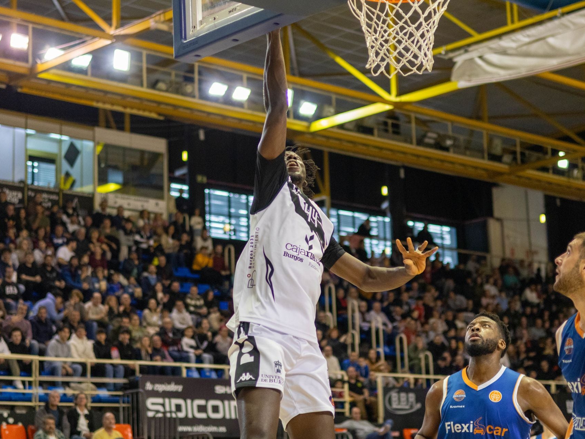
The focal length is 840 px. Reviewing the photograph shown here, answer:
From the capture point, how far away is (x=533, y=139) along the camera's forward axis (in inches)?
880

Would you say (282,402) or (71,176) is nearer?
(282,402)

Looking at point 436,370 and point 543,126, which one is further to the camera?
point 543,126

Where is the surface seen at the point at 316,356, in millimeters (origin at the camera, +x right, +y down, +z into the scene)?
(124, 707, 4348)

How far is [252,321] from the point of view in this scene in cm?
425

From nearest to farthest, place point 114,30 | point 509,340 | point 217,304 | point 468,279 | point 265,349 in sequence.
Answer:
point 265,349 → point 509,340 → point 114,30 → point 217,304 → point 468,279

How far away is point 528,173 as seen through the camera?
24.5 meters

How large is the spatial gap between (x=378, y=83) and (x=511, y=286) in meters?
7.89

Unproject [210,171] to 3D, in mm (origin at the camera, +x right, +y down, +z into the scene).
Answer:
(-2415, -1410, 24844)

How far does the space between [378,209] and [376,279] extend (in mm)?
23065

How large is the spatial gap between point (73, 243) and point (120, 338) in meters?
2.80

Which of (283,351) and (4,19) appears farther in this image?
(4,19)

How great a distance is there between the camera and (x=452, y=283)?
922 inches

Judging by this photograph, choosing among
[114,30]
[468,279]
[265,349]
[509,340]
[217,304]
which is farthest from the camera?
[468,279]

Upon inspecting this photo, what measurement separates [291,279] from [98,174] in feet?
60.2

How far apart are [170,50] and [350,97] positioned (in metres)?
4.55

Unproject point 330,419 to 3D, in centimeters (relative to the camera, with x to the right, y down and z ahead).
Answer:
(19, 103, 432)

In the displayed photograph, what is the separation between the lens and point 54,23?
15673 mm

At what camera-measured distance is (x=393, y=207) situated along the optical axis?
2736cm

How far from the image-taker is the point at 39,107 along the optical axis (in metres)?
21.7

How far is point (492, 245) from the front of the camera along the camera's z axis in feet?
93.5

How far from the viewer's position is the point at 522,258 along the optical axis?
28452 millimetres

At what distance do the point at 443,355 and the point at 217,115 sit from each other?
7612 mm
